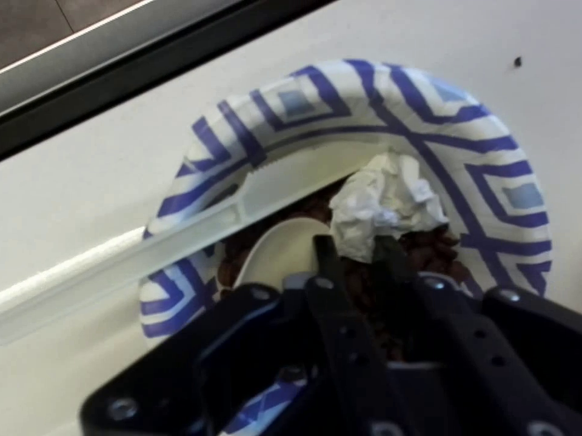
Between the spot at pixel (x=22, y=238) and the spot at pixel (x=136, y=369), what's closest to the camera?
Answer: spot at pixel (x=136, y=369)
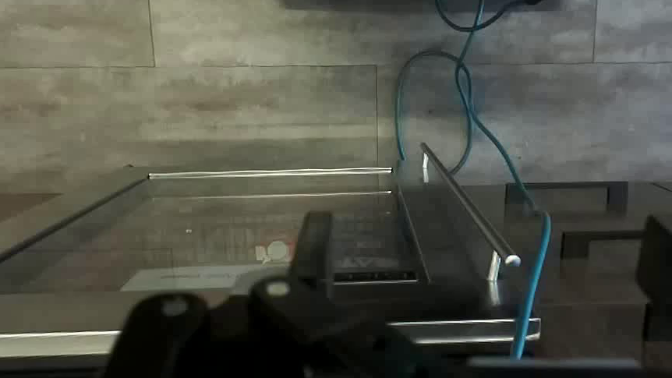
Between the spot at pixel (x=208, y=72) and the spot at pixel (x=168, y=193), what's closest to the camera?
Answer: spot at pixel (x=168, y=193)
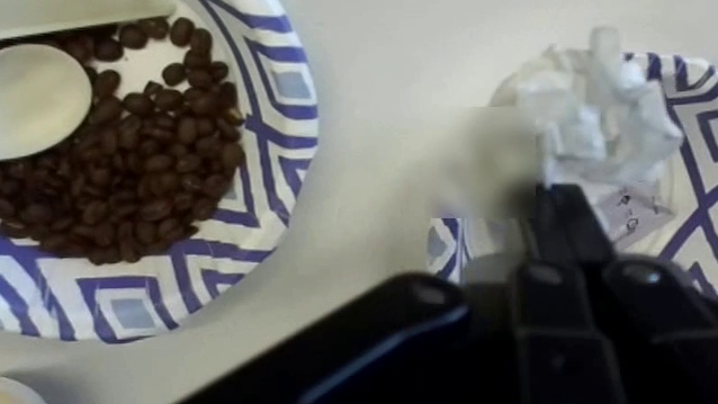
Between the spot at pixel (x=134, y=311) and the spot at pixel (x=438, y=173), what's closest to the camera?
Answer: spot at pixel (x=134, y=311)
